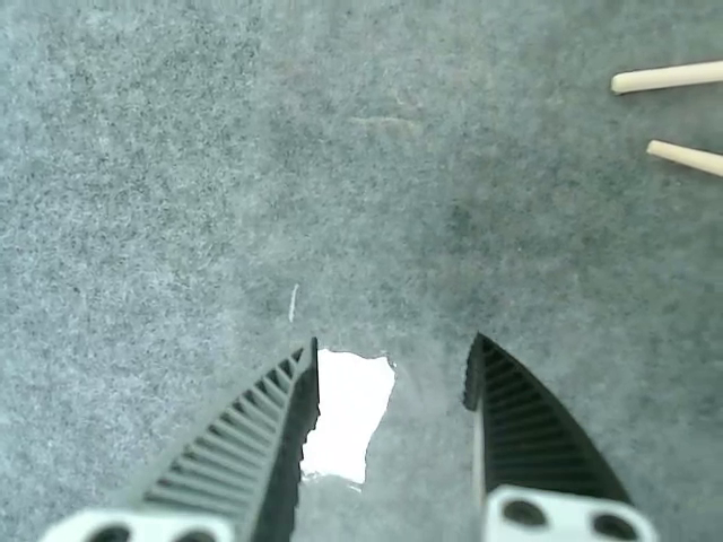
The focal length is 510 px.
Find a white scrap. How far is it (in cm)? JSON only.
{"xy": [348, 412], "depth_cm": 18.6}
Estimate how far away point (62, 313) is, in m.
0.205
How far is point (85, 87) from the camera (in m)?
0.195
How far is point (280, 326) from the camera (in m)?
0.189
